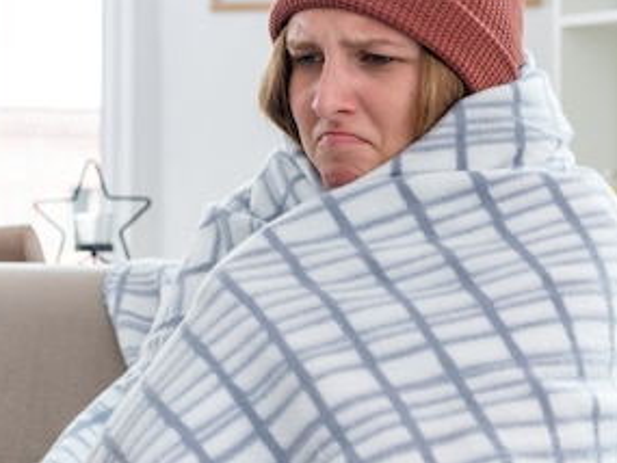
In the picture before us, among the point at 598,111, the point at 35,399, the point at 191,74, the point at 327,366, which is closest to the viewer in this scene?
the point at 327,366

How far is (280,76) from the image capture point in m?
1.90

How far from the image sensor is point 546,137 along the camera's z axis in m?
1.82

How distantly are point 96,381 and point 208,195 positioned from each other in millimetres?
2506

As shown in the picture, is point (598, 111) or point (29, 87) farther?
point (29, 87)

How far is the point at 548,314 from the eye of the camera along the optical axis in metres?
1.65

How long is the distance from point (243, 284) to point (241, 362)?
8 cm

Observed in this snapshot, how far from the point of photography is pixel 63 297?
2.21 metres

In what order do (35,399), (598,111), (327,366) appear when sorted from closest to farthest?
(327,366)
(35,399)
(598,111)

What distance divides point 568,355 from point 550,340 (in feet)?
0.07

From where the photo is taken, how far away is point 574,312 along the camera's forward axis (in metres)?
1.66

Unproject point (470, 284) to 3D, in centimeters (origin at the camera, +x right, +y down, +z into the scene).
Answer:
(15, 5, 169)

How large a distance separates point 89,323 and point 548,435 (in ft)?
2.54

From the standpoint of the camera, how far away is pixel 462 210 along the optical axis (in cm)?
174

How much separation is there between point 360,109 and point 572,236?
25 cm

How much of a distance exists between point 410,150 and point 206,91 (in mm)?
2900

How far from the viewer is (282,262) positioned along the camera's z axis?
173 cm

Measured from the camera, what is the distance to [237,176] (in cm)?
463

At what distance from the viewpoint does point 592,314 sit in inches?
65.5

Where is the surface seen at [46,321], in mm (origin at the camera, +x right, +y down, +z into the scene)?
(-314, 108, 2198)

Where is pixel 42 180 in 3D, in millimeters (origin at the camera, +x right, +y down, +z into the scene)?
(-725, -139, 5001)

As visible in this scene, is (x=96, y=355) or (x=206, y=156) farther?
(x=206, y=156)

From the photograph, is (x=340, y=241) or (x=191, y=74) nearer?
(x=340, y=241)
